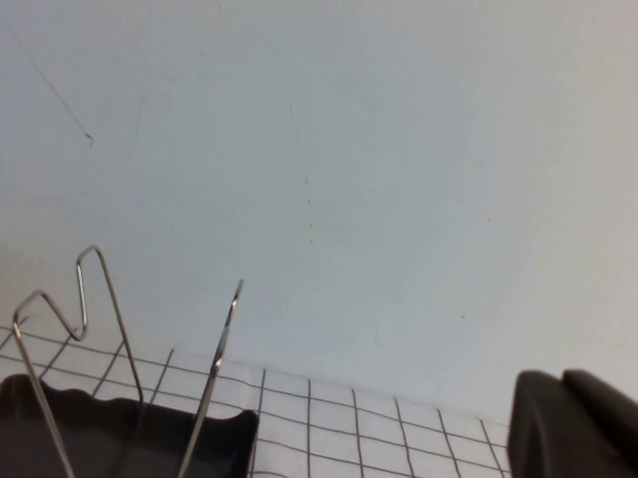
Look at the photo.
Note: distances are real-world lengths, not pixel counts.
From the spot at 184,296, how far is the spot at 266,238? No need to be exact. about 0.11 m
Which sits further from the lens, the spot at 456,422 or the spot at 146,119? the spot at 456,422
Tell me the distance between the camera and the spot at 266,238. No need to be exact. about 0.62 m
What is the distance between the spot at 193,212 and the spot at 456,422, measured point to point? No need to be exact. about 0.36 m
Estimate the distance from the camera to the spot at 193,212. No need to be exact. about 0.60 m
